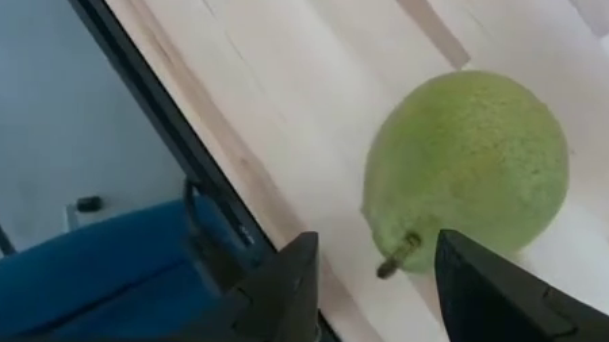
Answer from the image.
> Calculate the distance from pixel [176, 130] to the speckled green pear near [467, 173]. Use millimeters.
~187 millimeters
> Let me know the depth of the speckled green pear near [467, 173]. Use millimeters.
~131 millimeters
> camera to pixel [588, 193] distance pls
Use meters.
~0.182 meters
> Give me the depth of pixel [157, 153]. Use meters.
~0.274 meters
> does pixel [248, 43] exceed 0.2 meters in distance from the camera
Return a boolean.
True
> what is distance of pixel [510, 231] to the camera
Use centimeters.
~14.1 centimeters
